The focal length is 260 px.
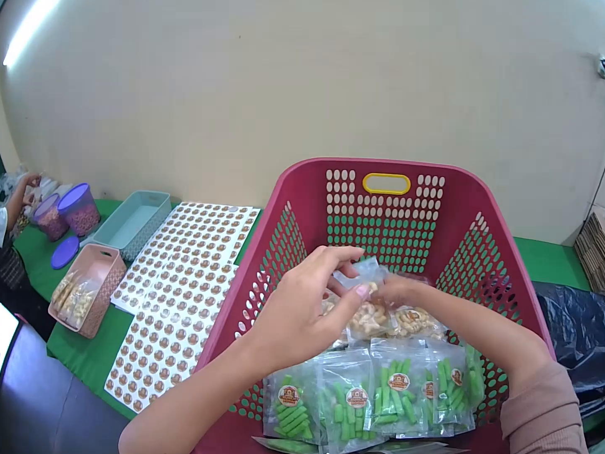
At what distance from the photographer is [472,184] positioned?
423 millimetres

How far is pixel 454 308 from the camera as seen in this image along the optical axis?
28.2 centimetres

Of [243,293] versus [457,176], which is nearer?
[243,293]

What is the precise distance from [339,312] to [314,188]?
381 mm

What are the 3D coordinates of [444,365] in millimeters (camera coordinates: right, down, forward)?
(230, 229, 328)

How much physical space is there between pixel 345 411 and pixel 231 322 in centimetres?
21.2

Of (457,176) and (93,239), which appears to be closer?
(457,176)

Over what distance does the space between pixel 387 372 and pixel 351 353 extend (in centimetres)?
6.9

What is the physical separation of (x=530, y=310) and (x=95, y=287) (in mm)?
996

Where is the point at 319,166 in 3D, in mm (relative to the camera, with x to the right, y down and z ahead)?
(34, -125, 522)

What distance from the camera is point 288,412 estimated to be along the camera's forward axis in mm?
303

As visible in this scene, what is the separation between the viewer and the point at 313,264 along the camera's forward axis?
20.2 centimetres

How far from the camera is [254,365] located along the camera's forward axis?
165 mm

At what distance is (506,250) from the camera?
32.2 centimetres

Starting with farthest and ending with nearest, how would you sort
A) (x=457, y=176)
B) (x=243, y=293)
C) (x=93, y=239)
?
(x=93, y=239)
(x=457, y=176)
(x=243, y=293)

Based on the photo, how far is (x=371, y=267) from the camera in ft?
1.70

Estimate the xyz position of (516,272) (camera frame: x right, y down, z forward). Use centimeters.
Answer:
(32.4, 6.9, 28.4)

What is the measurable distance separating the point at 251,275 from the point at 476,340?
312mm

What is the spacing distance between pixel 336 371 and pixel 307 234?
0.31 m

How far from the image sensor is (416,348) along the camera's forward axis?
0.38 meters

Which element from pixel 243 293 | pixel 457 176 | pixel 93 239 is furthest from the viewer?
pixel 93 239

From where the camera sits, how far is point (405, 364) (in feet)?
1.15
